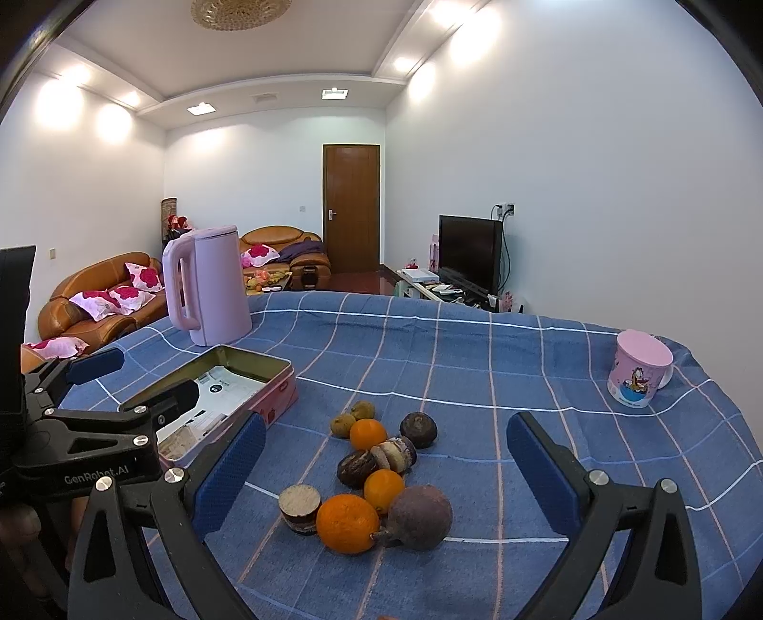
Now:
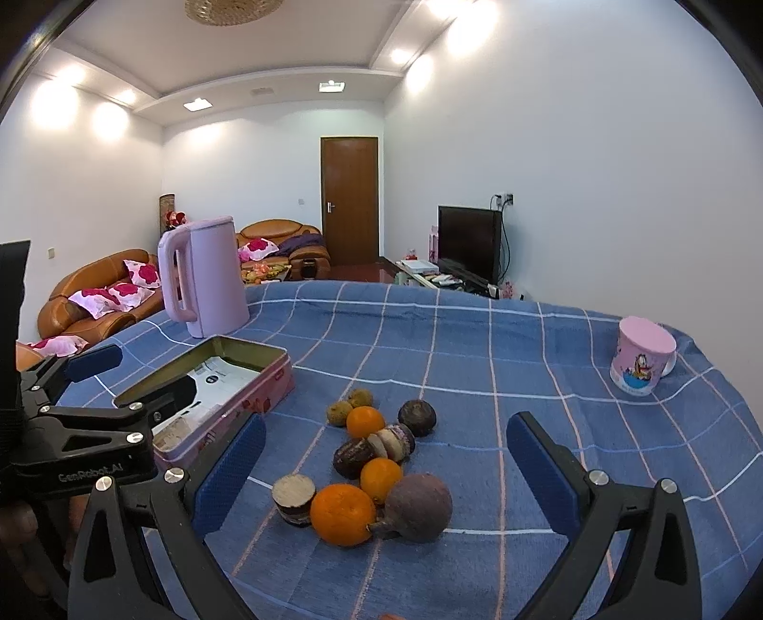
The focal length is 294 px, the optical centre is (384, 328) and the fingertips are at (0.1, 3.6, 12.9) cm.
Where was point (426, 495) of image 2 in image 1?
[427, 506]
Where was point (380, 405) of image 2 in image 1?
[382, 417]
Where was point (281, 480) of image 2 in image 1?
[287, 491]
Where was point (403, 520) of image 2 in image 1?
[405, 529]
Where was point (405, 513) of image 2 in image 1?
[407, 523]
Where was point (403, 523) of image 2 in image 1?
[405, 532]
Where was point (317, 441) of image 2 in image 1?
[320, 452]
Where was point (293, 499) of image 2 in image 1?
[298, 508]
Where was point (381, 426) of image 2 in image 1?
[384, 438]
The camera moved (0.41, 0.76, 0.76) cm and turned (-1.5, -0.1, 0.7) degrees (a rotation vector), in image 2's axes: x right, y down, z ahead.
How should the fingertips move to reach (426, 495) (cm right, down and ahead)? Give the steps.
Match in image 1: (427, 506)
Lens distortion: too large to triangulate
Depth: about 16.2 cm
Right of the camera: about 2.6 cm
Down from the camera: about 10.5 cm
Offset = (right, down, depth) - fingertips = (2.6, 10.5, 16.2) - (0.1, 3.6, 12.9) = (2.5, 6.9, 3.3) cm
Between the fingers? no
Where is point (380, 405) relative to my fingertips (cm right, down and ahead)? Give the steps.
Match in image 1: (382, 417)
Lens distortion: small
Corrected for the turn = (382, 417) rotated by (1.5, 0.1, -0.7) degrees = (384, 409)
Disparity in x = 384 - 380 = 4 px, too small to triangulate
Depth: about 31.8 cm
Right of the camera: about -0.5 cm
Down from the camera: about 8.6 cm
Offset = (right, down, depth) - fingertips = (-0.5, 8.6, 31.8) - (0.1, 3.6, 12.9) = (-0.6, 5.0, 18.9) cm
Between the fingers? no
